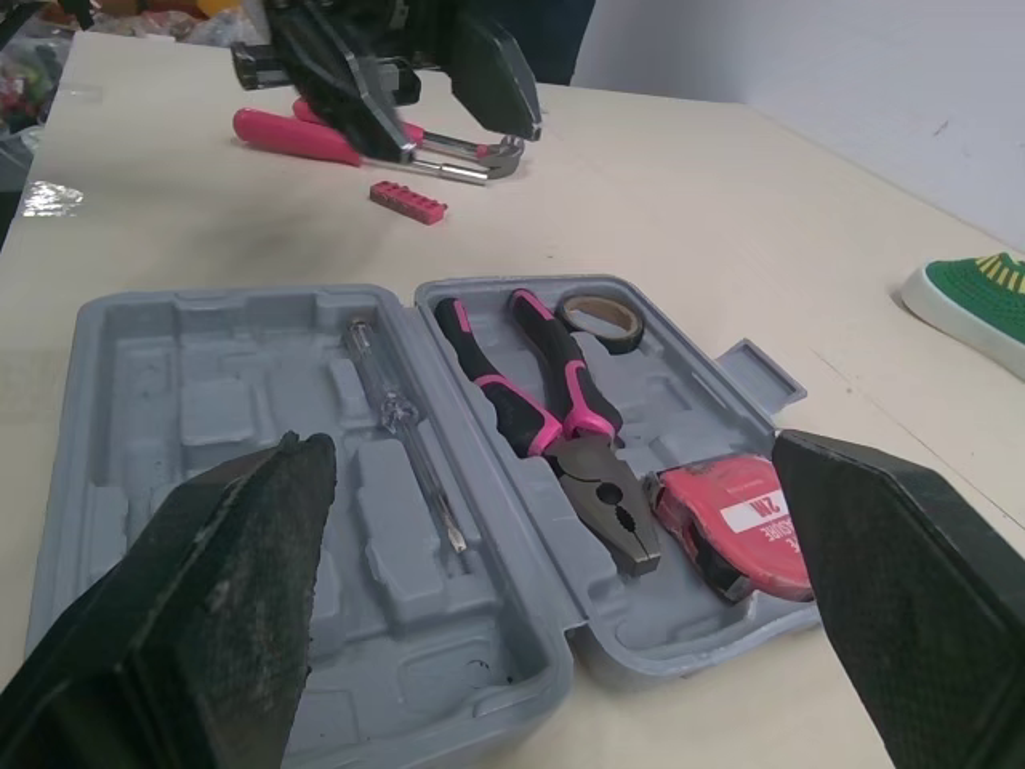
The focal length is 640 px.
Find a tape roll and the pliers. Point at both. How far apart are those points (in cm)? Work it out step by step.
Tape roll: at (606, 319), depth: about 31.6 cm
Pliers: at (602, 489), depth: about 21.8 cm
Difference in the image plane: about 7.0 cm
Depth difference = 31.6 - 21.8 = 9.8 cm
Total distance = sqrt(difference in the image plane^2 + depth difference^2) = sqrt(7.0^2 + 9.8^2) = 12.0 cm
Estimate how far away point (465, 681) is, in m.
0.159
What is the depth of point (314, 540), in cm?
8.9
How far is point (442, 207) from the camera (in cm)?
39.8
